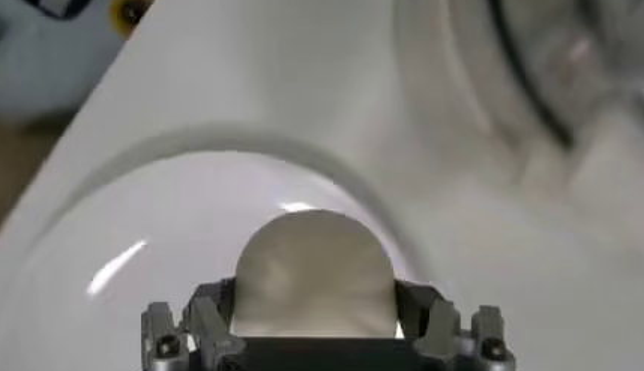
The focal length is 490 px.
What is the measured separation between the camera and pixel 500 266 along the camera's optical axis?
439 mm

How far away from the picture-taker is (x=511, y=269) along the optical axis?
1.448ft

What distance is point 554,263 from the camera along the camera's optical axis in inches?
17.79

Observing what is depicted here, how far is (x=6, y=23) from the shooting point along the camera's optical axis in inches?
31.34

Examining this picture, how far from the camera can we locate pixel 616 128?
235mm

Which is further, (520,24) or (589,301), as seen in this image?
(589,301)

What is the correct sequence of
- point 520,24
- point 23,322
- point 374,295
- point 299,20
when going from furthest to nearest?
point 299,20 > point 23,322 > point 520,24 > point 374,295

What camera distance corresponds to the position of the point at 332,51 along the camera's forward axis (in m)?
0.411

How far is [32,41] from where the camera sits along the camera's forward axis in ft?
2.644

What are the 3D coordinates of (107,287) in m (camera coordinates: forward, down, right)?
(0.352, 0.075, -0.158)

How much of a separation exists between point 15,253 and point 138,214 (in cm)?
9.4

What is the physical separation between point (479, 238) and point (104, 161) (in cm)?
31.6

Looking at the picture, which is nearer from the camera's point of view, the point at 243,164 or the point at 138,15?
the point at 243,164

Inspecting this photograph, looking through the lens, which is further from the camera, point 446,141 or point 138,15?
point 138,15

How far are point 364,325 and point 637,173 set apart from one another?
14.7 cm

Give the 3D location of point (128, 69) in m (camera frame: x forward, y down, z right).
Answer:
(0.371, -0.090, -0.151)

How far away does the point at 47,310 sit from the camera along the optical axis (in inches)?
13.15

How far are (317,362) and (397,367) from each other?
2.5 cm

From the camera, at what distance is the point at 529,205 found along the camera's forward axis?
449 millimetres

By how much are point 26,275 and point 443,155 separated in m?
0.336

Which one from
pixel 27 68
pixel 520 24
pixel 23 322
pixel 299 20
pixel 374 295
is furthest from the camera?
pixel 27 68

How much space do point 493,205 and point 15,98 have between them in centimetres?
80.3

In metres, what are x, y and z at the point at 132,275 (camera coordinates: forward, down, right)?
(0.358, 0.067, -0.141)
